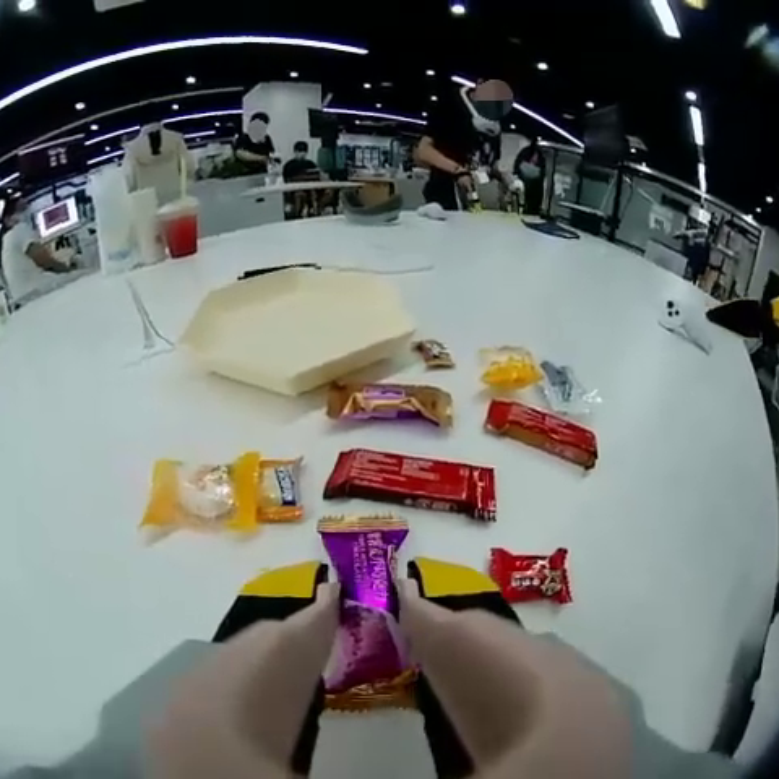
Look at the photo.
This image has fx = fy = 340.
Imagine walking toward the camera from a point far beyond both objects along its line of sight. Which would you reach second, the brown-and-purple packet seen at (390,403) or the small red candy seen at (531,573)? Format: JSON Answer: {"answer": "the small red candy"}
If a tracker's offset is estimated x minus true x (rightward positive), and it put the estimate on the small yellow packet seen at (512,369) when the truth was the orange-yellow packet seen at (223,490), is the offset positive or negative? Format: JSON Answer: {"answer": "positive"}
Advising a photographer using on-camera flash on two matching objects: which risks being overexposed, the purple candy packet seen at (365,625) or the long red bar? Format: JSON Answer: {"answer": "the purple candy packet"}
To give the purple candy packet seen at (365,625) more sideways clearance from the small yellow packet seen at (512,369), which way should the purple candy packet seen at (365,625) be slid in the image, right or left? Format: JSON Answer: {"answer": "left"}
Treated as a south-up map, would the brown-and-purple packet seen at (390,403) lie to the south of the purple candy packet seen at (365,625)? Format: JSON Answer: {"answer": "yes"}
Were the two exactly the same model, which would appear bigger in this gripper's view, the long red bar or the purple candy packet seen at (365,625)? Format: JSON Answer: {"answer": "the purple candy packet"}
